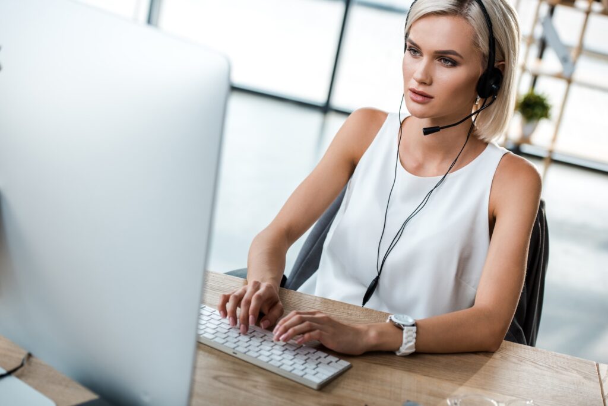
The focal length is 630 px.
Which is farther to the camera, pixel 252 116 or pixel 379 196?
pixel 252 116

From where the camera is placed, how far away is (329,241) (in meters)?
1.65

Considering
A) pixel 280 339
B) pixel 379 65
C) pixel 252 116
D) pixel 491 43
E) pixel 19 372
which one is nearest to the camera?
pixel 19 372

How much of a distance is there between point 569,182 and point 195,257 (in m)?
6.54

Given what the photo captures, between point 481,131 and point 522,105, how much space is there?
16.2ft

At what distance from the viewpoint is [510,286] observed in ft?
4.38

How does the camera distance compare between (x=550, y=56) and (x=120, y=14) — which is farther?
(x=550, y=56)

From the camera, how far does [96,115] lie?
65 centimetres

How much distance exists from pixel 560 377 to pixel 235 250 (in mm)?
2526

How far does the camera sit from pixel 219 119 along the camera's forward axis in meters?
0.57

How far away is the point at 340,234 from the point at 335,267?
89mm

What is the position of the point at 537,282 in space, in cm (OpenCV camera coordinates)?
(59, 20, 158)

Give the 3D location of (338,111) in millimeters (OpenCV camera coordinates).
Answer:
(396, -1056, 7297)

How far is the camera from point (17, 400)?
0.77 metres

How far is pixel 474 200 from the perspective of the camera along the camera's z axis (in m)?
1.55

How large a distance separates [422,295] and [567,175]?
5.81m

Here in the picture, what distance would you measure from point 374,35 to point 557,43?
2.13 m

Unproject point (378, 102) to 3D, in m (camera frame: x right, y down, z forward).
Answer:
(0.89, -1.20, 7.54)

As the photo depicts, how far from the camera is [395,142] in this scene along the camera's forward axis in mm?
1696

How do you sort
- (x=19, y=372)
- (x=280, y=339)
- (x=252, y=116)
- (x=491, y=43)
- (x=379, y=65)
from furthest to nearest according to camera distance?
(x=379, y=65), (x=252, y=116), (x=491, y=43), (x=280, y=339), (x=19, y=372)

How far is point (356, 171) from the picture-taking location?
5.55 feet

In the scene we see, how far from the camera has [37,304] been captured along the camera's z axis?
74cm

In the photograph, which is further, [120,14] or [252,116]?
[252,116]
